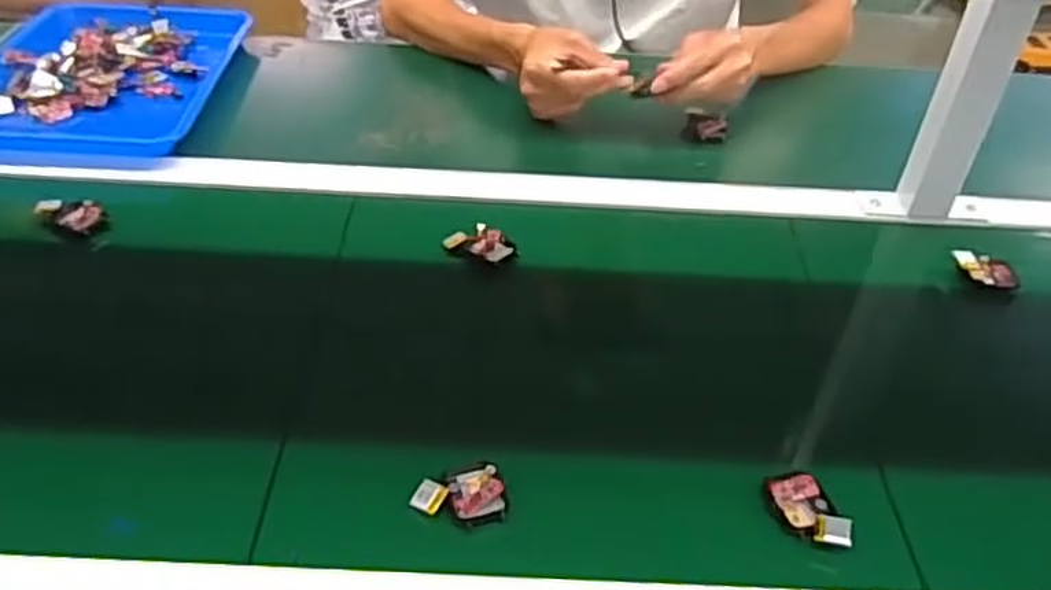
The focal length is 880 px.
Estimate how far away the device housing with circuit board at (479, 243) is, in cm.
76.9
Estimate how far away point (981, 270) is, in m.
0.771
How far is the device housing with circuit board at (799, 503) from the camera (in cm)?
57.6
